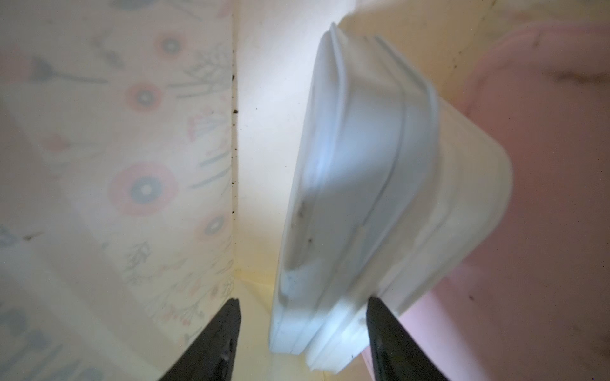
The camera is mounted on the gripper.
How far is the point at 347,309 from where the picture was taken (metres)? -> 0.100
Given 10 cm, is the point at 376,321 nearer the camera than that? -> Yep
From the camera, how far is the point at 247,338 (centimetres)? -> 18.8
